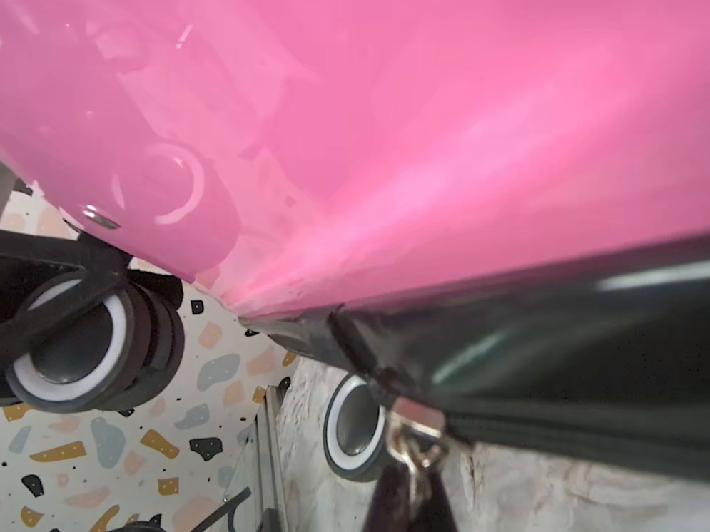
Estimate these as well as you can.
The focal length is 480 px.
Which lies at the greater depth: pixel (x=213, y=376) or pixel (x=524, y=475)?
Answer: Pixel (x=213, y=376).
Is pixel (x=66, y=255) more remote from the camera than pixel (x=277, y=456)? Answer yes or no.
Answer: No.
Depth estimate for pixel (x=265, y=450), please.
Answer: Around 23.4 inches.
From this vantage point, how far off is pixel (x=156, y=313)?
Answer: Around 9.1 inches.
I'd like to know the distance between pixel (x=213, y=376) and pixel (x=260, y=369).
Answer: Around 2.4 inches.
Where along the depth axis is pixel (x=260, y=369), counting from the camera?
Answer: Around 27.1 inches.
